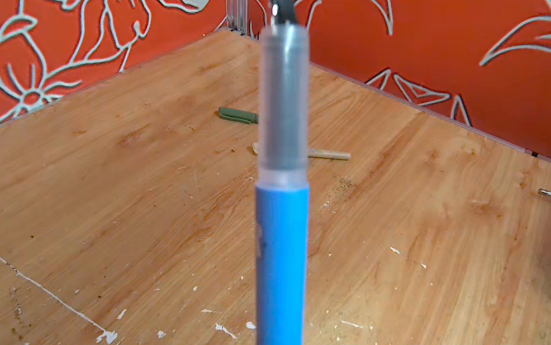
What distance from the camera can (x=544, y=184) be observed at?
516 millimetres

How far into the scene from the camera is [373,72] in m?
0.756

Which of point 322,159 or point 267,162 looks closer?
point 267,162

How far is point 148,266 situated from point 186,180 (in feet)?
0.411

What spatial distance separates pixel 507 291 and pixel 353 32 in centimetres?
51.9

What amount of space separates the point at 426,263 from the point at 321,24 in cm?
52.8

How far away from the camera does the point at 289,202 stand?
80 millimetres

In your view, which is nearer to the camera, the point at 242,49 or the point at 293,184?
the point at 293,184

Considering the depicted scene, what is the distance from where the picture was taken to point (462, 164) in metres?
0.535

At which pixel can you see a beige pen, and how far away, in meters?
(326, 155), 0.526 meters

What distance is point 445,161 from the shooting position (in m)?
0.539

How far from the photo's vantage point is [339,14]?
0.741 meters

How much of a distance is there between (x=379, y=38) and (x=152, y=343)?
2.032ft

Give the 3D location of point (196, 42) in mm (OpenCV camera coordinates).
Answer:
(-158, -245, 769)

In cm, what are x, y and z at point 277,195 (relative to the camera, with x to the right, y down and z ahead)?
(0.1, 0.5, 7.9)

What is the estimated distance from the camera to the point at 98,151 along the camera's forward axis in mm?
510

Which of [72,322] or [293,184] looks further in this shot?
[72,322]

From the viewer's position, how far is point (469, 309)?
0.371 meters
